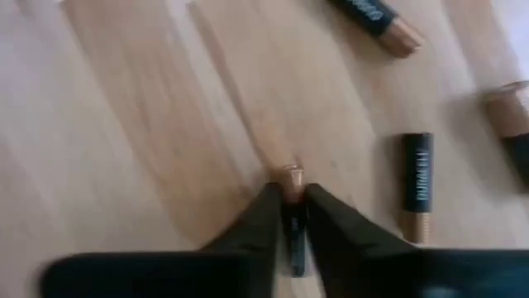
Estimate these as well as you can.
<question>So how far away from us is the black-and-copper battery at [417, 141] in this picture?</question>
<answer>Roughly 9.7 cm</answer>
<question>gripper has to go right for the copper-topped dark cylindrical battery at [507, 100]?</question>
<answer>Yep</answer>
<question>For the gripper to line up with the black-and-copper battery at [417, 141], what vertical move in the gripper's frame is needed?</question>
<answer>2.4 cm up</answer>
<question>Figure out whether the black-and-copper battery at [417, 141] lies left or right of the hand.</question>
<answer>Right</answer>
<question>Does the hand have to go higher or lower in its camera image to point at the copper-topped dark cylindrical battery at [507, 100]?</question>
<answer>Up</answer>
